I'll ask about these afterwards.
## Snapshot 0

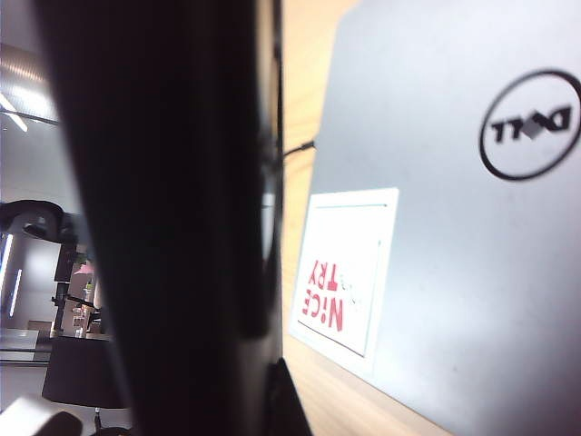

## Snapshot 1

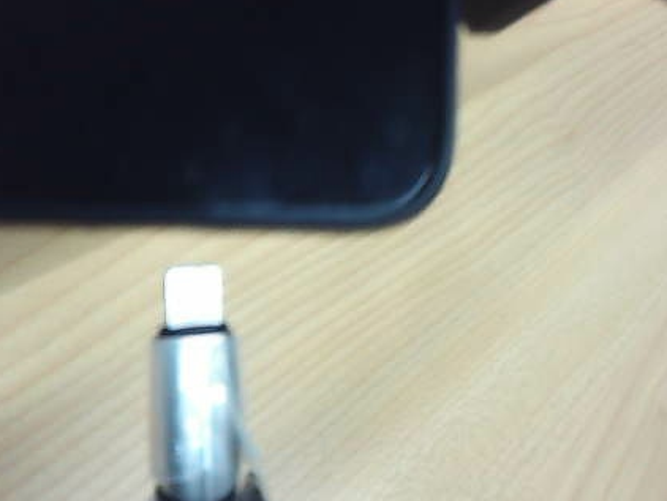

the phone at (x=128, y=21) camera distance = 0.084 metres
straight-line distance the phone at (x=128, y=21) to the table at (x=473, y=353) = 0.184 metres
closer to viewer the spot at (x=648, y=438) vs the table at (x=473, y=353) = the table at (x=473, y=353)
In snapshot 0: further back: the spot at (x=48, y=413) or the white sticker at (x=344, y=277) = the white sticker at (x=344, y=277)
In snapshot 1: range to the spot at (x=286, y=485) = 0.186 metres
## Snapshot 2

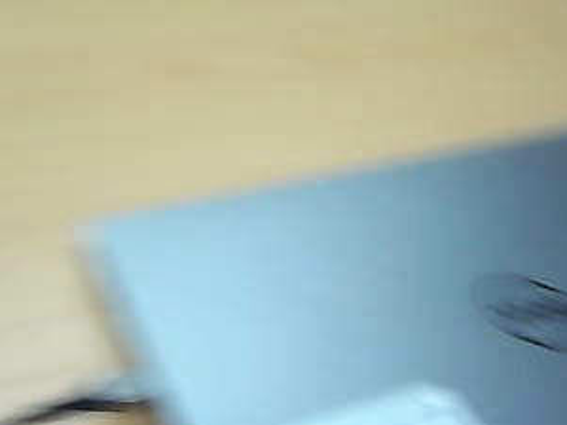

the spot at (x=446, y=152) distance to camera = 0.454 metres
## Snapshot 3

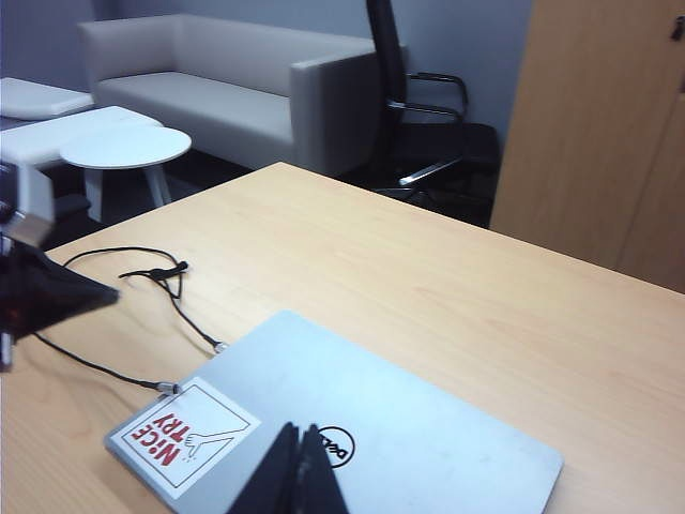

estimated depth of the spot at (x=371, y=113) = 2.509 metres
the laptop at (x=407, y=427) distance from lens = 0.431 metres
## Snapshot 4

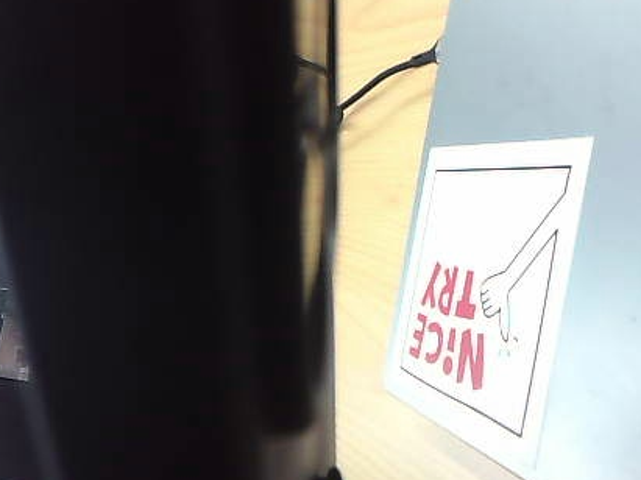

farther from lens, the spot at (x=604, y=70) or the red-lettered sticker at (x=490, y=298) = the red-lettered sticker at (x=490, y=298)
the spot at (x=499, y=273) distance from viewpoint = 0.217 metres
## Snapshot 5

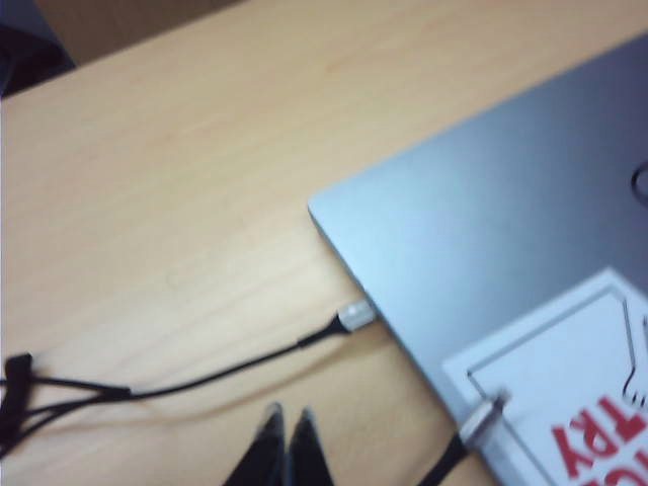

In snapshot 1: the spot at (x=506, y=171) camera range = 0.292 metres
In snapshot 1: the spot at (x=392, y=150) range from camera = 0.094 metres
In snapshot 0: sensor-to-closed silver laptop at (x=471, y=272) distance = 0.155 metres
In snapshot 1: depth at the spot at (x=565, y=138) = 0.326 metres
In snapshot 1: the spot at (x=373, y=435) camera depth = 0.207 metres
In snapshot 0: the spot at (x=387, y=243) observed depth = 0.202 metres
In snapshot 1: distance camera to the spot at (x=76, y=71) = 0.082 metres
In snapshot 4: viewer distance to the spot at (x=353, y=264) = 0.378 metres
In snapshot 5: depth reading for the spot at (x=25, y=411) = 0.247 metres
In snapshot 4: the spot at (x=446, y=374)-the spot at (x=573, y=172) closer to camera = the spot at (x=573, y=172)
